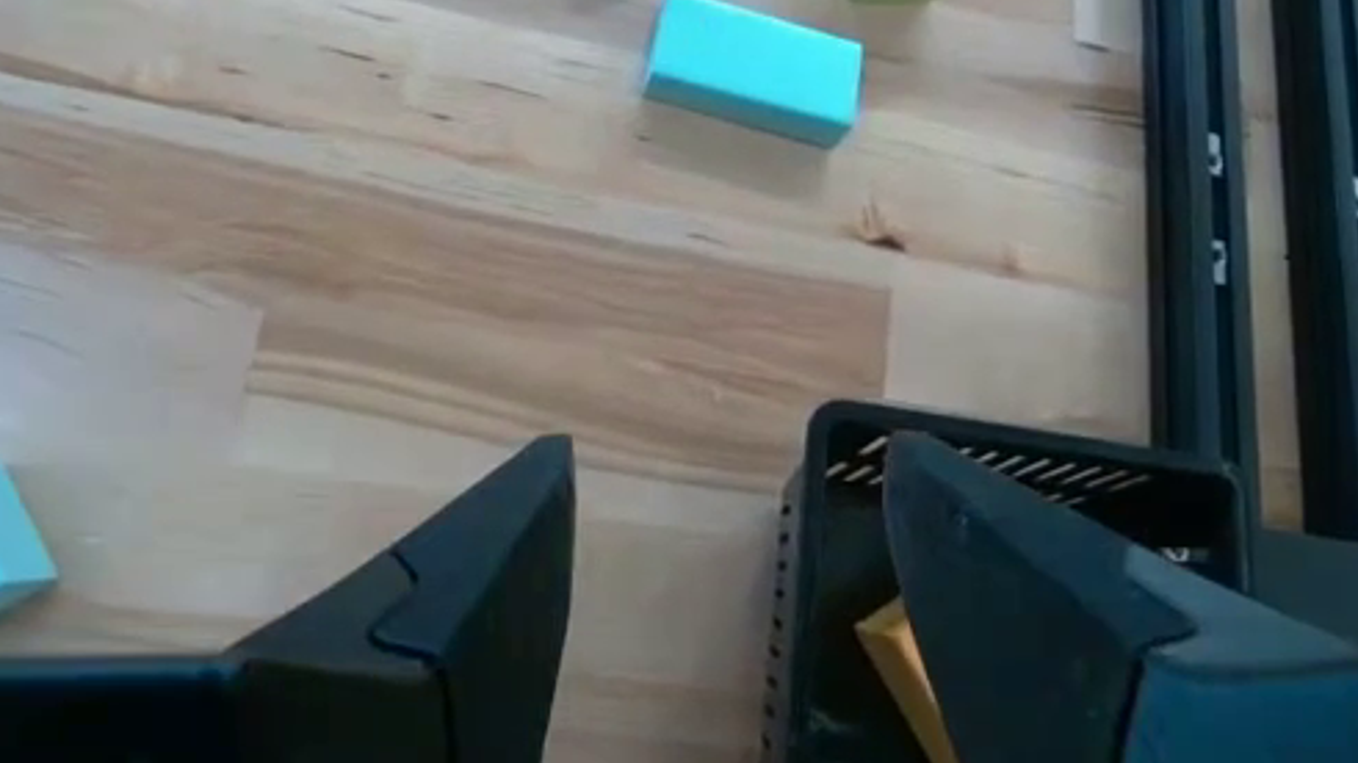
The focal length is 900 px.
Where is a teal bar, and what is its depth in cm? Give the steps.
Pixel: (745, 67)
Edges: (656, 41), (857, 99)
Size in the image = sqrt((857 - 656)**2 + (99 - 41)**2) = 209 px
Actual size ~ 6.2 cm
Depth = focal length * actual size / size in the image = 900 * 6.2 / 209 = 26.7 cm
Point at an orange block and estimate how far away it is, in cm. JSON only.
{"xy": [875, 631], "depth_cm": 22.7}
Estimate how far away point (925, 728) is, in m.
0.23
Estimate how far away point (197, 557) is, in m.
0.22
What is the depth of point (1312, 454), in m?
0.28
